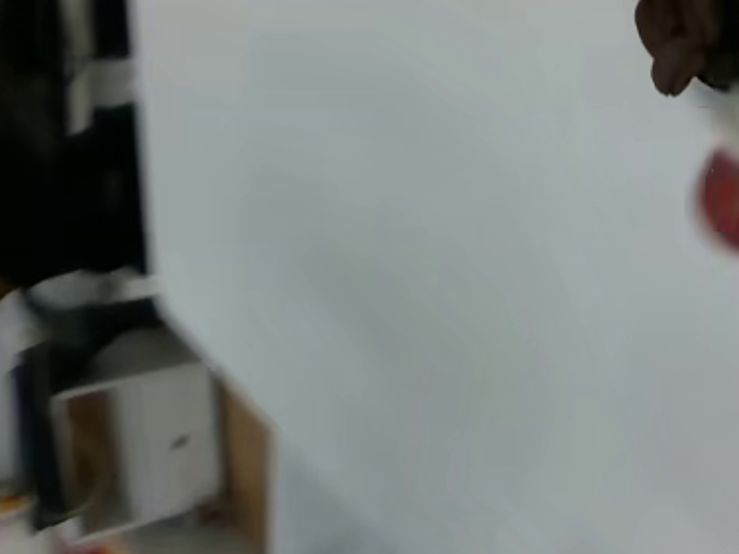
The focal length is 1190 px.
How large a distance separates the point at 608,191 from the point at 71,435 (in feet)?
10.052

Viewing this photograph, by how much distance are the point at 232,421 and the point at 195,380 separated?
6.39 inches

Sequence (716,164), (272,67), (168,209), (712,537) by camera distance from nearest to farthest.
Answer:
(716,164)
(712,537)
(272,67)
(168,209)

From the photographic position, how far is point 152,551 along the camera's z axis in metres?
3.379

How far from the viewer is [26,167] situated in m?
1.387

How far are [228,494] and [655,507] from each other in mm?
3247

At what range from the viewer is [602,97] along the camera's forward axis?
379mm

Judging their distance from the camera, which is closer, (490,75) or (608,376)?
(608,376)

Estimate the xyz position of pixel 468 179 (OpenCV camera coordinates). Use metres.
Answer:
(0.038, -0.037, 0.456)

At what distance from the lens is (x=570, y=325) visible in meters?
0.411

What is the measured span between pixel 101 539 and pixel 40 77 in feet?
7.890

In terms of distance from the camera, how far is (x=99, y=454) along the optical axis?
3.330 metres

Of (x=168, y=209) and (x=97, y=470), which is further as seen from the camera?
(x=97, y=470)

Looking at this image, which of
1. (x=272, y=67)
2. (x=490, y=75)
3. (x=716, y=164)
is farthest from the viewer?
(x=272, y=67)

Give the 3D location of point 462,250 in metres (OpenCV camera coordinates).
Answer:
(0.036, -0.010, 0.467)

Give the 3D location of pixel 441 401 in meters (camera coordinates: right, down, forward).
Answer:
(0.030, 0.053, 0.503)

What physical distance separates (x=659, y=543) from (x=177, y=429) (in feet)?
10.181

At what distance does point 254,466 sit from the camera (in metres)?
3.323

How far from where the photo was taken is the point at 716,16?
0.174 meters

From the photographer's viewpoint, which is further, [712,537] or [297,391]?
[297,391]

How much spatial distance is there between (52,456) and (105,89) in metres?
2.163

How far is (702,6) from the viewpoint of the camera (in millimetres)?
174

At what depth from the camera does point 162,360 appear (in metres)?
3.341
